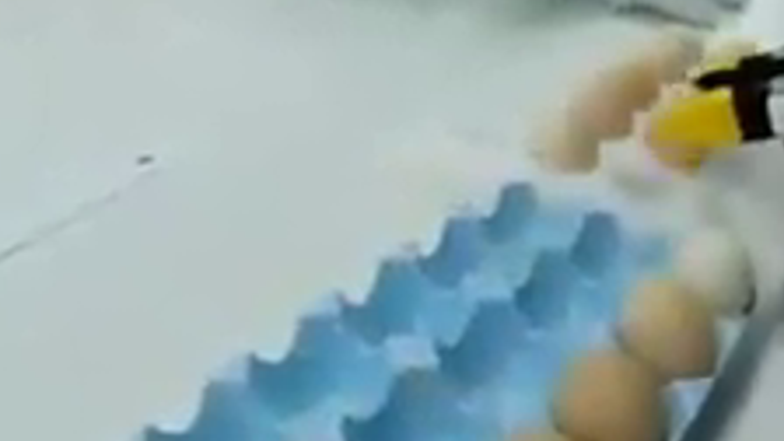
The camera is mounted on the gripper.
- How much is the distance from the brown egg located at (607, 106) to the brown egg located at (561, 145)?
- around 2.1 in
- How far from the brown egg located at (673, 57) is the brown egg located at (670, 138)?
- around 5.3 in
